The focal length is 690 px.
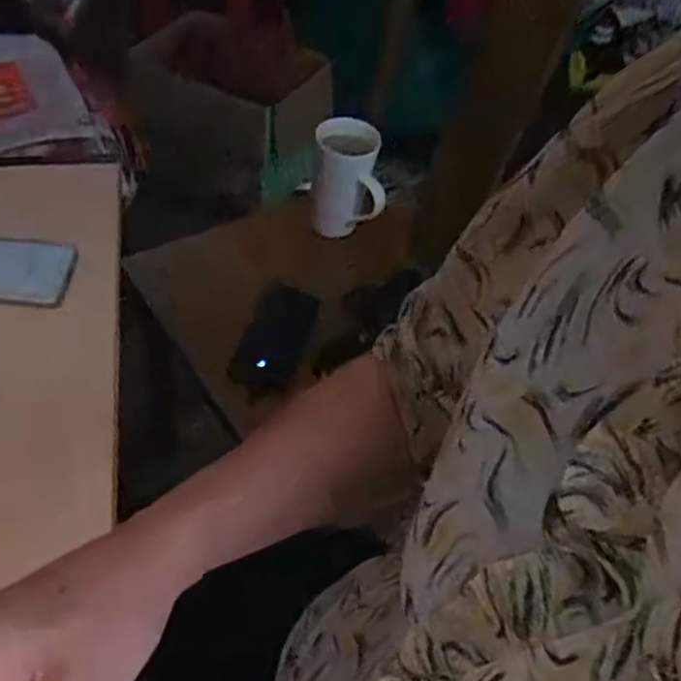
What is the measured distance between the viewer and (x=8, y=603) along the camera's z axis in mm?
254

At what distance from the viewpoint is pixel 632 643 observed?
0.22 m

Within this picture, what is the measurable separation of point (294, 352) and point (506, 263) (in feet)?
1.87

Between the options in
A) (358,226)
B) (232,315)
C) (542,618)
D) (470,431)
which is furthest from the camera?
(358,226)

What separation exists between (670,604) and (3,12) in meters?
1.33

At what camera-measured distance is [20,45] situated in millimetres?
1144

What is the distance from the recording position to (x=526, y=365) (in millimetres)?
292

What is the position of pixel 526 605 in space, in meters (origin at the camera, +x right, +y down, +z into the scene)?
(0.066, 0.095, 0.246)

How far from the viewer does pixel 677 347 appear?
24.0 centimetres

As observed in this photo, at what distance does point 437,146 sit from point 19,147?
1.997ft

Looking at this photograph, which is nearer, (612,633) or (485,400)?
(612,633)

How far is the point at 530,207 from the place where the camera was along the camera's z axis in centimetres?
33.6

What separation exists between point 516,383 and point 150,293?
25.73 inches

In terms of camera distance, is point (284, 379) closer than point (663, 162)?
No

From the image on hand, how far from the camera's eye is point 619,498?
8.84 inches

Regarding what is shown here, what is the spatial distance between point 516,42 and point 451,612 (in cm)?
87.2

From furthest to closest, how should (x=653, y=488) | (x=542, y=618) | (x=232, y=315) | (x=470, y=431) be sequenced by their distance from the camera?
(x=232, y=315), (x=470, y=431), (x=542, y=618), (x=653, y=488)

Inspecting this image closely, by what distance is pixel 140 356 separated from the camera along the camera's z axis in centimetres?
82.6

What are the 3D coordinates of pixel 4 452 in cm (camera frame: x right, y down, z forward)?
(-35.1, 11.7, 68.6)

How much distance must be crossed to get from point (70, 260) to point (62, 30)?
842mm

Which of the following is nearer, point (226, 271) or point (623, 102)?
point (623, 102)

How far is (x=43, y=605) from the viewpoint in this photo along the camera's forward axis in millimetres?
253

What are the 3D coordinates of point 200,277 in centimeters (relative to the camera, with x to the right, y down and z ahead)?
(-19.6, -8.6, 95.7)
